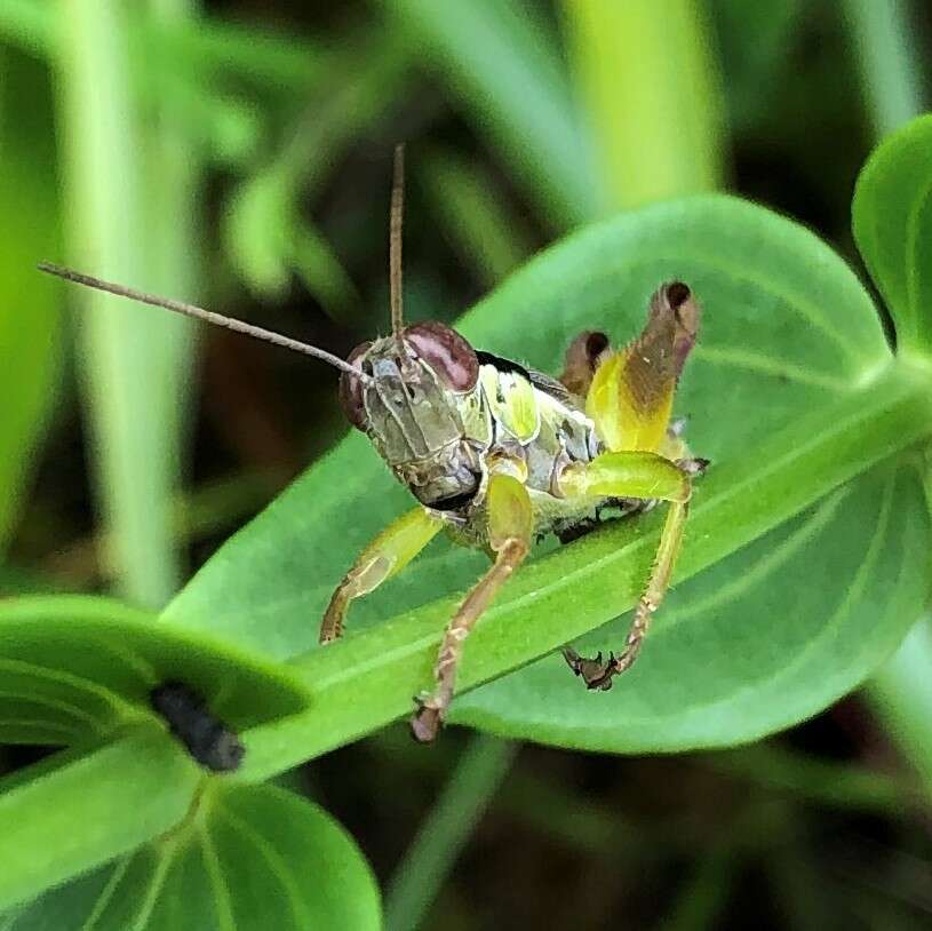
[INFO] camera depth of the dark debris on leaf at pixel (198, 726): 45 millimetres
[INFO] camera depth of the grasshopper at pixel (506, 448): 56 millimetres
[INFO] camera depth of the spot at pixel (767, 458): 52 millimetres
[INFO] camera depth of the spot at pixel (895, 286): 57 millimetres
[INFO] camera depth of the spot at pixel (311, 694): 43 millimetres
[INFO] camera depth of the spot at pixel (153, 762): 45 millimetres
